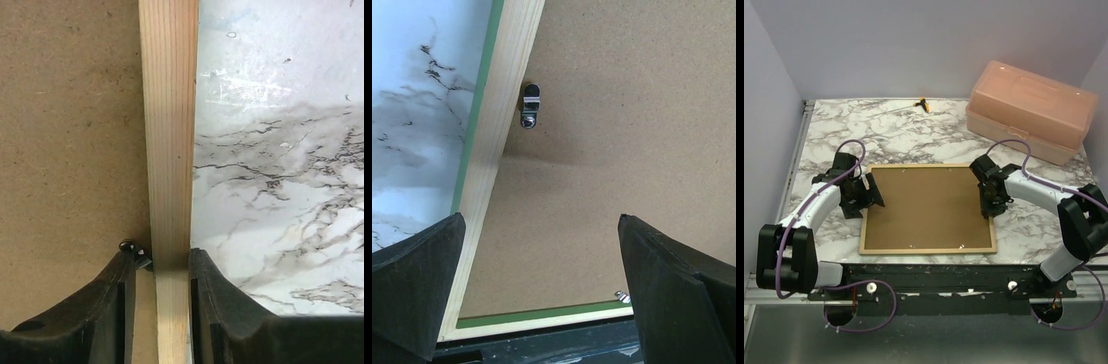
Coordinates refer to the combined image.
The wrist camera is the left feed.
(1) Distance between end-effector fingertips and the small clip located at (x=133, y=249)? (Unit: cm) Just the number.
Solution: 1.4
